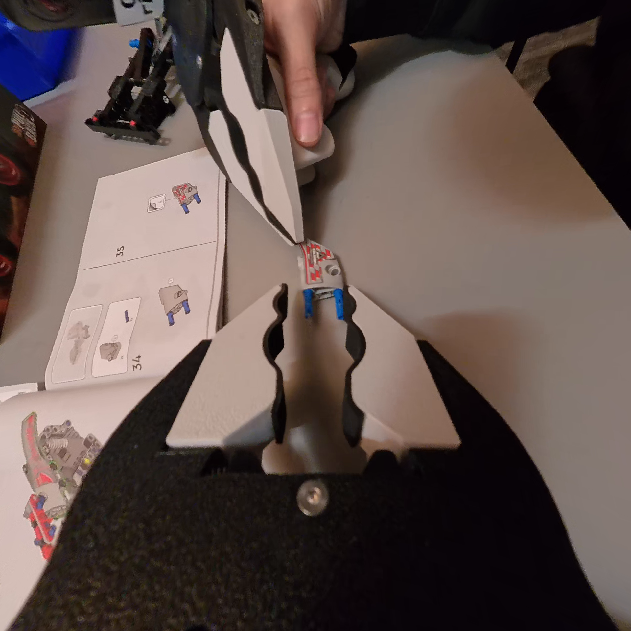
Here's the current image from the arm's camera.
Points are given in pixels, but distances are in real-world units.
Based on this photo, what's the distance between pixel x=165, y=243 and pixel x=403, y=191? No need to be exact. Write numbers in words. Eighteen centimetres
Based on this photo, what's the distance between pixel x=351, y=411 and pixel x=186, y=272? No need to be exact. Write numbers in words. Sixteen centimetres
Based on this photo, what's the distance between pixel x=99, y=166 and pixel x=481, y=524? No need to be exact. Write numbers in words. Thirty-six centimetres
Depth of pixel x=99, y=166 from the viewer? No need to be exact. Write numbers in words. Twenty-five centimetres
Where along the depth axis is pixel x=186, y=272, counting from the camera? No need to be exact. Write numbers in words. Nineteen centimetres
